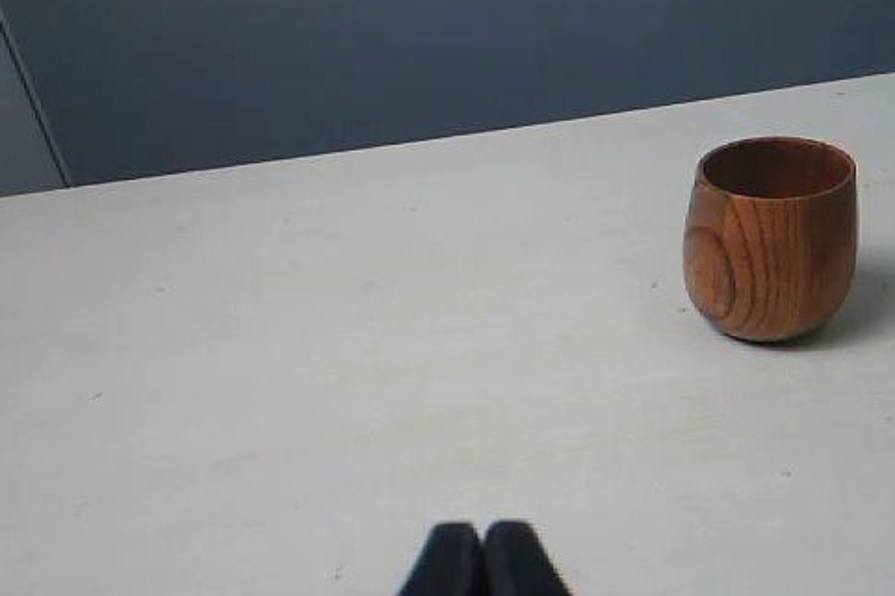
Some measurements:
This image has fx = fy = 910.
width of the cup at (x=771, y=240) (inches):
3.1
